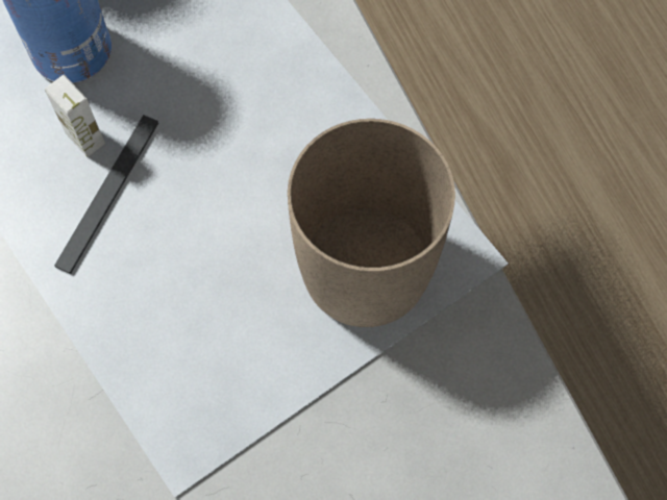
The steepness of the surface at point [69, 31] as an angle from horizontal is 90°.
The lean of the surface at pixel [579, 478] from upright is 90°.
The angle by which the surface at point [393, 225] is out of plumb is 90°.
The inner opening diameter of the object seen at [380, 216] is 0.083 m.
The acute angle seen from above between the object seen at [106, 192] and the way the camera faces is 24°.
